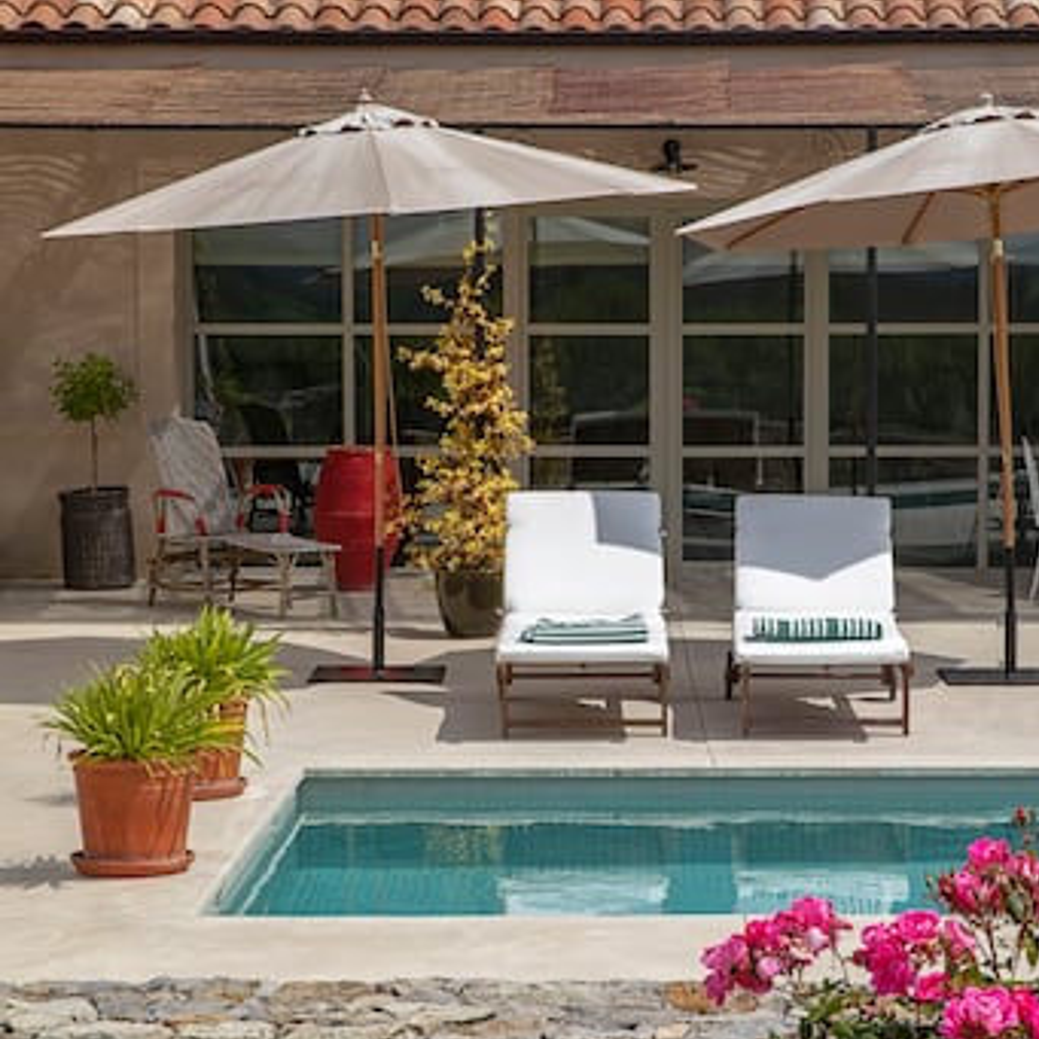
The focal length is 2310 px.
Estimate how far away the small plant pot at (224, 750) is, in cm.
803.9
